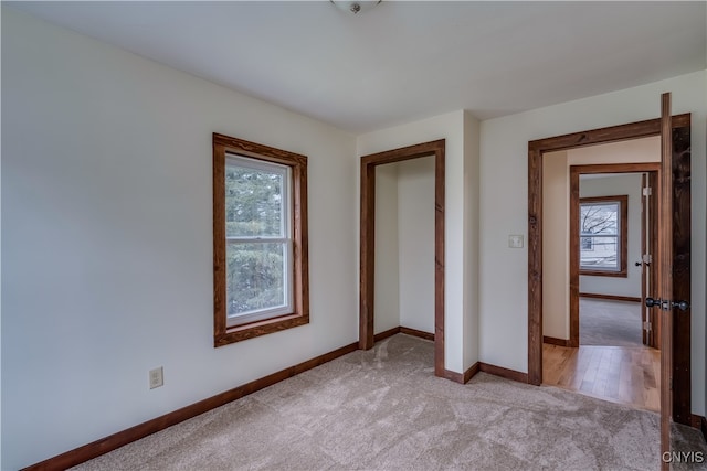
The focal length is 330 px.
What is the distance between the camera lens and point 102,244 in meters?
1.94

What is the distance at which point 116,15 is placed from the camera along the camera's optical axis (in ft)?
5.63

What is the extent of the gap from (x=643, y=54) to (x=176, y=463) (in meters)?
3.67

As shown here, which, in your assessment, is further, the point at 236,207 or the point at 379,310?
the point at 379,310

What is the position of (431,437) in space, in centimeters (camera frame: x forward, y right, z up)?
(211, 50, -129)

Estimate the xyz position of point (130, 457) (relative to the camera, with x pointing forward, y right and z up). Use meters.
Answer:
(1.92, -1.29, -1.29)

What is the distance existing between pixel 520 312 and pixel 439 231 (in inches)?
40.4

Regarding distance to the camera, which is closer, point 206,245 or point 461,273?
point 206,245

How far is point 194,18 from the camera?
1711mm

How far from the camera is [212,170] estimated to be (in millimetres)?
2463

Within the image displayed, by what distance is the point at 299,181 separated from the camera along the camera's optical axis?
3.10 metres

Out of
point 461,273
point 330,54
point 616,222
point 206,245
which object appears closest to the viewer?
point 330,54

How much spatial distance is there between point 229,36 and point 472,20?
4.35 ft

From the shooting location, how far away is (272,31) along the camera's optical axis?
1.81 m

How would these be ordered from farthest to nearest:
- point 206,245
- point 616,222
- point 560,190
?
point 616,222 → point 560,190 → point 206,245

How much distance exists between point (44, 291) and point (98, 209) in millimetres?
509

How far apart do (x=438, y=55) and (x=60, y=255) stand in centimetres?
246

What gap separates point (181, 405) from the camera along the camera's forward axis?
7.48 feet

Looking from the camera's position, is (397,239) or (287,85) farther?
(397,239)

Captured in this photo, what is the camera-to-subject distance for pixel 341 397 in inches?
103

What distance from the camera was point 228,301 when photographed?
268 centimetres

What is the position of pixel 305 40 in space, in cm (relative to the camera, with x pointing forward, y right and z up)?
(189, -27, 112)

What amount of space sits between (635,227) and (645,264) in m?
3.56
